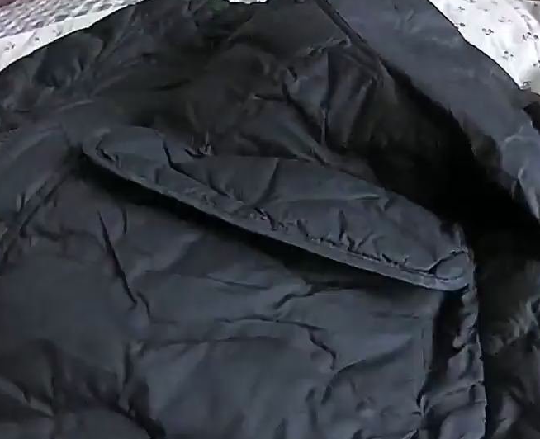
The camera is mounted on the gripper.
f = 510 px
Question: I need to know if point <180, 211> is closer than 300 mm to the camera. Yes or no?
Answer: yes

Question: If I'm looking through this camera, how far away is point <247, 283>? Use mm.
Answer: It's roughly 202 mm from the lens.

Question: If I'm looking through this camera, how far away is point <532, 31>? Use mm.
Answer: Roughly 471 mm from the viewpoint.

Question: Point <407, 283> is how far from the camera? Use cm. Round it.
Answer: I'd estimate 21 cm.

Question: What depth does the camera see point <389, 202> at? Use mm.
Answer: Its depth is about 248 mm.

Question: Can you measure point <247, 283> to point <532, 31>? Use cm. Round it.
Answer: 45 cm or so.

